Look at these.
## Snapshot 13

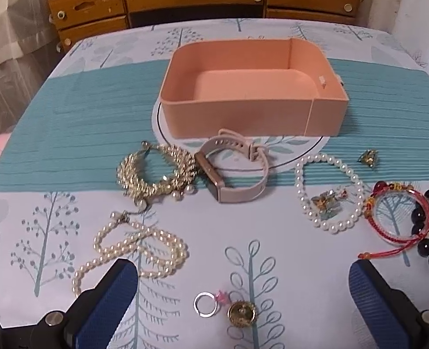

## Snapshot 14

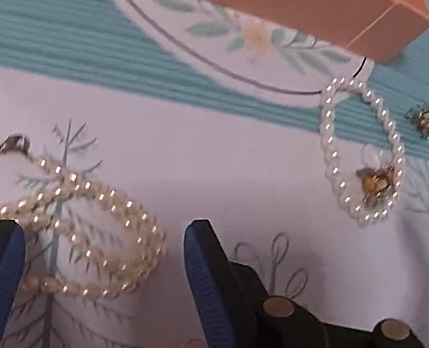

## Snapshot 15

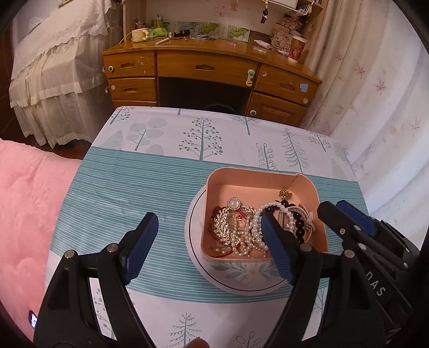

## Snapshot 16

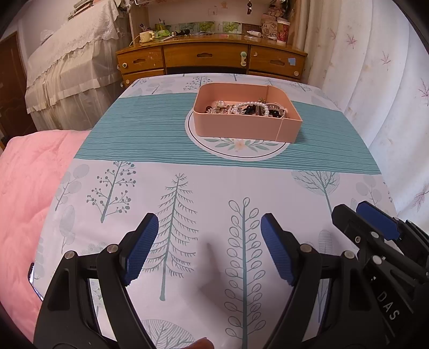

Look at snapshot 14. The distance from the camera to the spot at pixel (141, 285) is 13.7cm.
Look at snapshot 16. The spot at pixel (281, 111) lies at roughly 27.0cm from the camera.
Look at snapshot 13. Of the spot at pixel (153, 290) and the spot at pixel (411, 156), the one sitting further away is the spot at pixel (411, 156).
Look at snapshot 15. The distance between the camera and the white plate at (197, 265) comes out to 19.1cm.
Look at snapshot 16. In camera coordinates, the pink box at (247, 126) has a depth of 24.9cm.
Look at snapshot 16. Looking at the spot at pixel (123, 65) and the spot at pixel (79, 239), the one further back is the spot at pixel (123, 65).
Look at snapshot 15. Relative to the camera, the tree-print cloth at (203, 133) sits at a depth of 34.1cm.
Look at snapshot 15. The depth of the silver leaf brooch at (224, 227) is 21.0cm.
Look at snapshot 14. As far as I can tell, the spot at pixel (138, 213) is 14.3cm from the camera.
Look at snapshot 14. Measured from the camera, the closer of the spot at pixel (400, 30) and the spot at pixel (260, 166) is the spot at pixel (260, 166).
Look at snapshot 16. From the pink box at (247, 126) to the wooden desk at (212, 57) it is 78.3cm.
